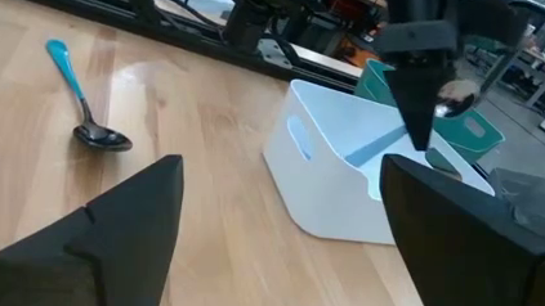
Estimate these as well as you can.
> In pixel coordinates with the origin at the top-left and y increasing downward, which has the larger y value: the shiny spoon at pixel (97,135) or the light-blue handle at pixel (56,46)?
the shiny spoon
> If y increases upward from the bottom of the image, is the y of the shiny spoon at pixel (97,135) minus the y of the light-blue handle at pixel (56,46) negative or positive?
negative
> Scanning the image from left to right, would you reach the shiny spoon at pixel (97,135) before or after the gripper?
before
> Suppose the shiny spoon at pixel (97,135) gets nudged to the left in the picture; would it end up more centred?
no
